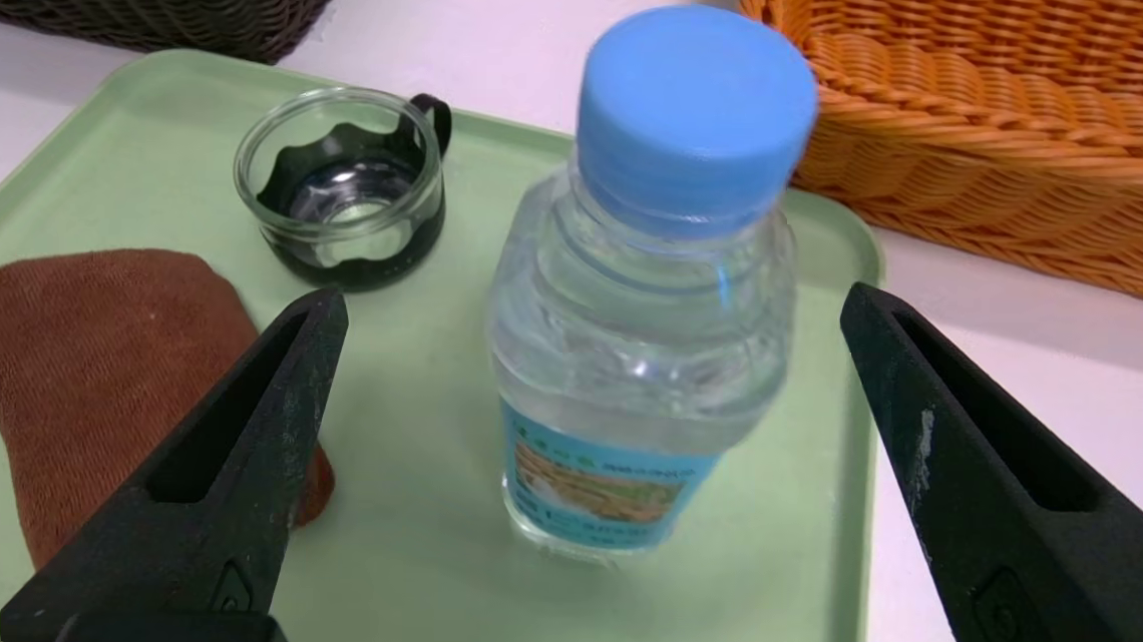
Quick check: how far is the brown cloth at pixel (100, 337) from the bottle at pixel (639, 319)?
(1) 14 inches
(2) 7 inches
2

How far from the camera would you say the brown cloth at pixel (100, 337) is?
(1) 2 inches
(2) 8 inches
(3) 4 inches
2

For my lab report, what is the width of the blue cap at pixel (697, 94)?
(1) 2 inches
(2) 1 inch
2

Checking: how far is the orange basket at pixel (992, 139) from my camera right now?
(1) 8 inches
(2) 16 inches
1

